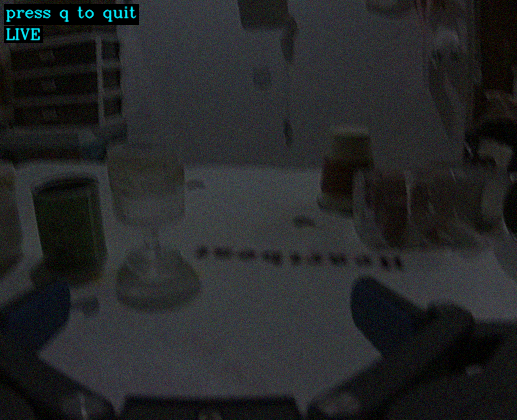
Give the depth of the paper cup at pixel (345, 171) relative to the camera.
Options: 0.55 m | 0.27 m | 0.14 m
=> 0.55 m
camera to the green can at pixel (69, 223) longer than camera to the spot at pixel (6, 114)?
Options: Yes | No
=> No
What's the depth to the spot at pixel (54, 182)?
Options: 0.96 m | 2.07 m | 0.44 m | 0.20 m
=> 0.44 m
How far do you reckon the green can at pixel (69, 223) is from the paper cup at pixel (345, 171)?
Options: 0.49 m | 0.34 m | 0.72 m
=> 0.34 m
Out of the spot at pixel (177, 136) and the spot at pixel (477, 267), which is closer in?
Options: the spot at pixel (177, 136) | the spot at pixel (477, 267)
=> the spot at pixel (477, 267)
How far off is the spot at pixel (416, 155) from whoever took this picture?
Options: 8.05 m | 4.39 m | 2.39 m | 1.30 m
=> 1.30 m
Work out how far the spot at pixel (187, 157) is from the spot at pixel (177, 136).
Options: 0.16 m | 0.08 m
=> 0.08 m
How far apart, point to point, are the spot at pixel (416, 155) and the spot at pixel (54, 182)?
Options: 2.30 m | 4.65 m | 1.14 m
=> 1.14 m
